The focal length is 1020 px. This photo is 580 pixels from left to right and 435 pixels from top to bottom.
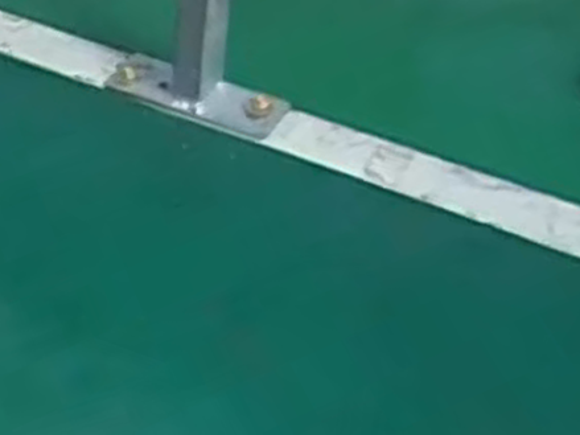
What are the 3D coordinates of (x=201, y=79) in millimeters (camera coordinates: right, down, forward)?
(-52, -81, 600)

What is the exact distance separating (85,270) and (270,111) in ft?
0.528

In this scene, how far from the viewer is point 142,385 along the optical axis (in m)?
0.446

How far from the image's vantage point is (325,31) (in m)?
1.104

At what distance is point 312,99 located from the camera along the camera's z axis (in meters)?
1.184

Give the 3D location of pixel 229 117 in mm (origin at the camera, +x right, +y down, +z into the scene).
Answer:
(-36, -59, 605)

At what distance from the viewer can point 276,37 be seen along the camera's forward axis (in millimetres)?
1150

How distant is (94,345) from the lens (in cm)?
45.6

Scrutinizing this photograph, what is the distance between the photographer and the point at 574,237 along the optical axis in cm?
55.6

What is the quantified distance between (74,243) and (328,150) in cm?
16.2

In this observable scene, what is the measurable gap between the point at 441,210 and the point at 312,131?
0.292 feet

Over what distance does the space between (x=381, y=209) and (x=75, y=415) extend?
21.3 cm

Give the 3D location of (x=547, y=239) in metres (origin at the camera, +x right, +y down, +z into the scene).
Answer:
(0.130, 0.011, 0.562)

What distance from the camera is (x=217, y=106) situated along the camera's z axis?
610 mm

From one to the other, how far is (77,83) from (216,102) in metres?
0.090

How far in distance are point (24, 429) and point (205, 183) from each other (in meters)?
0.184

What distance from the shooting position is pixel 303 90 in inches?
46.78

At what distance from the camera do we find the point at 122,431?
0.430 m
